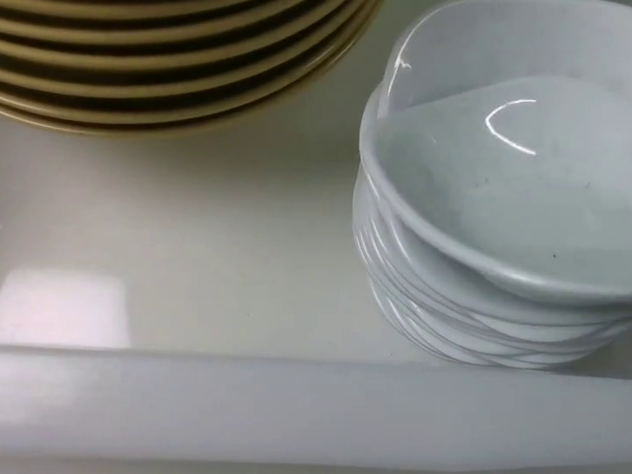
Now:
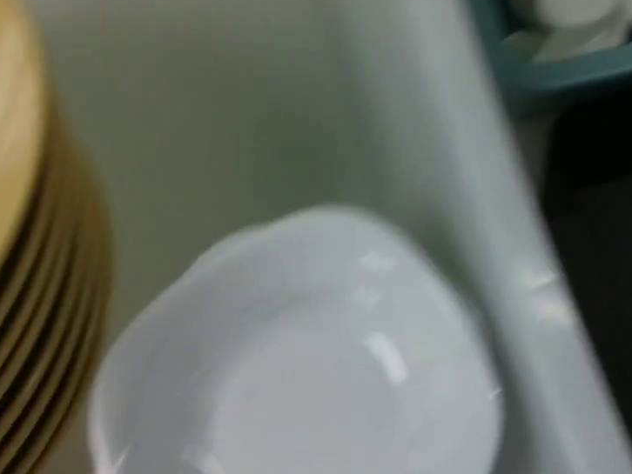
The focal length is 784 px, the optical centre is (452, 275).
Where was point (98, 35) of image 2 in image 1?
out of view
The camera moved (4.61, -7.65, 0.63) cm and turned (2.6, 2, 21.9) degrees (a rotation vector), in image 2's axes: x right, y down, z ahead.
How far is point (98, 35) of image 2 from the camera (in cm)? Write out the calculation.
Same point in image 1: out of view, so can't triangulate
Estimated depth ≈ 44.1 cm
